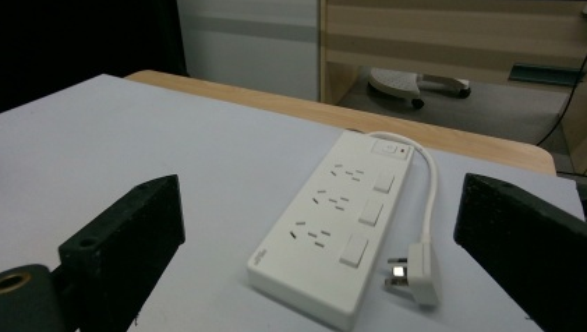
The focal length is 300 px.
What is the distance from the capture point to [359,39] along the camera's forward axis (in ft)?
4.587

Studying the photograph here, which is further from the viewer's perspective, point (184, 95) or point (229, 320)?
point (184, 95)

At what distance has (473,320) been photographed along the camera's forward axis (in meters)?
0.212

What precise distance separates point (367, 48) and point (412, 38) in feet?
0.648

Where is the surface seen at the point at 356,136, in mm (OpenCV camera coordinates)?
(75, -36, 364)

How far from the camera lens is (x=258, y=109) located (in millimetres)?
482

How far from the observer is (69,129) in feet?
1.515

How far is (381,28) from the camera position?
1330mm

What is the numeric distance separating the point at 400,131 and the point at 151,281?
0.431m

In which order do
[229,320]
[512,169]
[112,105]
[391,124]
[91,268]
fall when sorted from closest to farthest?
[91,268]
[229,320]
[512,169]
[391,124]
[112,105]

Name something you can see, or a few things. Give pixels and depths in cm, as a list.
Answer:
- power strip [332, 226]: 25.4 cm

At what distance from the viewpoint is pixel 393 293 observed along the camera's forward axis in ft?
0.756

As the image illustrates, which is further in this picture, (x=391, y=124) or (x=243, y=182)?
(x=391, y=124)

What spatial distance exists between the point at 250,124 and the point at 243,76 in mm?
1426

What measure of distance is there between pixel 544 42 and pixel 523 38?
0.222 feet

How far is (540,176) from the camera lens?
328 millimetres

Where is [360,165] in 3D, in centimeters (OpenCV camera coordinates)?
(7.0, -0.1, 31.9)

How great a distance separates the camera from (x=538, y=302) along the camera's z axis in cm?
7.1
